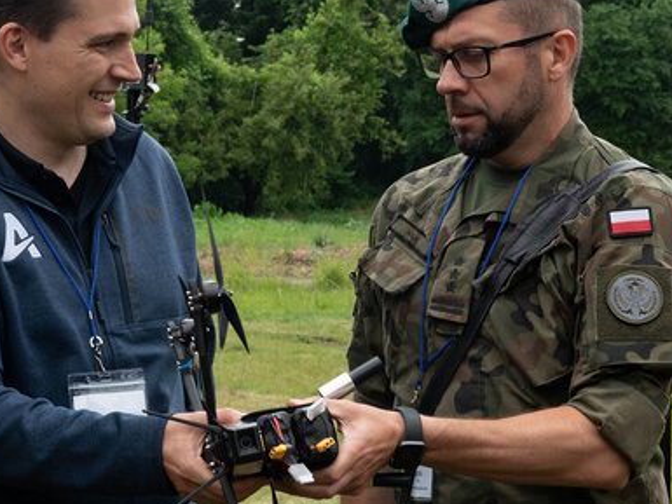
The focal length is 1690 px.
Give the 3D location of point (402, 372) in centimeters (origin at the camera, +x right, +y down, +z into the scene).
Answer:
(15, 28, 393)

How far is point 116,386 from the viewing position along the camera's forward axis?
340cm

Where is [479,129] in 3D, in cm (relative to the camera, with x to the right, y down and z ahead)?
(32, -28, 382)

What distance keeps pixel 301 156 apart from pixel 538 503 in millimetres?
46789

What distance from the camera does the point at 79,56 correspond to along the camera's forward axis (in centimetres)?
346

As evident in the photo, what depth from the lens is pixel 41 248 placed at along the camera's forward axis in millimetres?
3394

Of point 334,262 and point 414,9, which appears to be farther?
point 334,262

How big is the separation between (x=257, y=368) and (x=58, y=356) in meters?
13.8

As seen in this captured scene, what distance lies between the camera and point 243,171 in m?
51.3

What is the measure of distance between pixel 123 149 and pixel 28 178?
250mm

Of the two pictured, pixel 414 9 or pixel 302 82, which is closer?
pixel 414 9

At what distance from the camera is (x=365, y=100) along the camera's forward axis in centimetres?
5384

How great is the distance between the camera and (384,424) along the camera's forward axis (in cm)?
338

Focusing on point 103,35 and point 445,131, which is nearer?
point 103,35

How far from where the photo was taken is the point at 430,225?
400cm

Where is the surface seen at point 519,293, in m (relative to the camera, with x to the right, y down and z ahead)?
(0.40, 0.09, 3.70)

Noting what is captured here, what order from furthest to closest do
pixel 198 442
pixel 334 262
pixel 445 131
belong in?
pixel 445 131, pixel 334 262, pixel 198 442

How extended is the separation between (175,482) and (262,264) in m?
27.4

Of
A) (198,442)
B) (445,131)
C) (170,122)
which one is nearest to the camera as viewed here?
(198,442)

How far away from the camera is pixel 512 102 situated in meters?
3.80

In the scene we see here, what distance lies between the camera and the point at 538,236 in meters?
3.70

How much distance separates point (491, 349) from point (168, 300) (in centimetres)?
72

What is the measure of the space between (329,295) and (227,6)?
139ft
